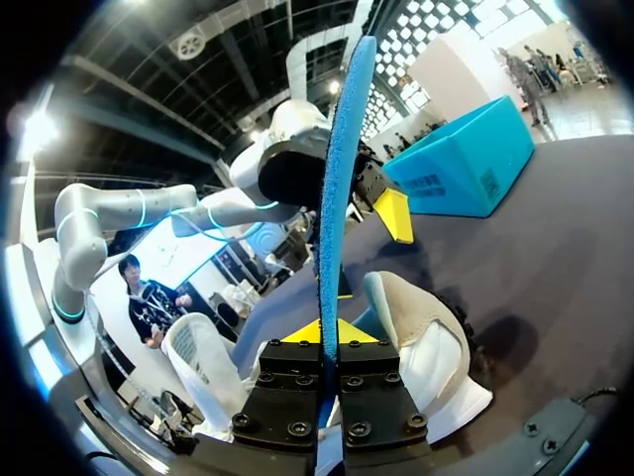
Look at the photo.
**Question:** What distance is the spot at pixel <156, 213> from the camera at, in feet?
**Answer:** around 1.4 feet

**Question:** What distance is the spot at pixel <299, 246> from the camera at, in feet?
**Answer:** around 8.4 feet

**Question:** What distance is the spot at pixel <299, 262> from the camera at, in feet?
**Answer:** around 8.5 feet

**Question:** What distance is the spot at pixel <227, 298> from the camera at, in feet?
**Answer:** around 11.3 feet

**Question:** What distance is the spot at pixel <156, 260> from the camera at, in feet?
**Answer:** around 5.0 feet

